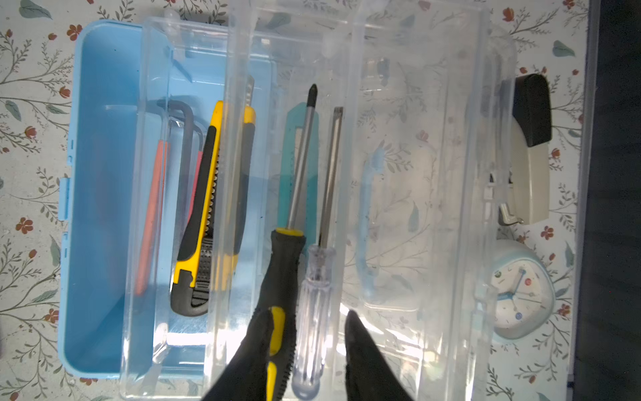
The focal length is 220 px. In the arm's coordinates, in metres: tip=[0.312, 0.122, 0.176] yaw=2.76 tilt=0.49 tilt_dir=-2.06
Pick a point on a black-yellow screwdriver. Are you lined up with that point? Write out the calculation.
Black-yellow screwdriver: at (284, 270)
Where the gripper would land: (304, 299)
Error right in the picture ≈ -0.011 m
Error up in the picture ≈ 0.016 m
Picture right, in the arm's axes = (cos(yaw), sin(yaw)) = (cos(2.76), sin(2.76)) = (-0.928, 0.372)
Picture up, in the arm's axes = (-sin(yaw), cos(yaw)) = (-0.372, -0.928)
Move = error right × picture right + error up × picture up = -0.011 × (-0.928, 0.372) + 0.016 × (-0.372, -0.928) = (0.004, -0.019) m
Goal = tip + move = (0.312, 0.122) + (0.004, -0.019) = (0.316, 0.103) m
Distance to move = √(0.004² + (-0.019)²) = 0.019 m
Lined up (within 0.02 m)? 0.019 < 0.02, so yes
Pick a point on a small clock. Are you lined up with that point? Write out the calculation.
Small clock: at (519, 294)
Where the gripper would land: (304, 299)
Error right in the picture ≈ 0.249 m
Error up in the picture ≈ -0.051 m, after correcting for the viewing angle (in raw pixels, the point is above the landing spot)
Picture right, in the arm's axes = (cos(yaw), sin(yaw)) = (cos(2.76), sin(2.76)) = (-0.928, 0.372)
Picture up, in the arm's axes = (-sin(yaw), cos(yaw)) = (-0.372, -0.928)
Move = error right × picture right + error up × picture up = 0.249 × (-0.928, 0.372) + (-0.051) × (-0.372, -0.928) = (-0.212, 0.140) m
Goal = tip + move = (0.312, 0.122) + (-0.212, 0.140) = (0.100, 0.262) m
Distance to move = √((-0.212)² + 0.140²) = 0.254 m
Lined up (within 0.02 m)? 0.254 ≥ 0.02, so no
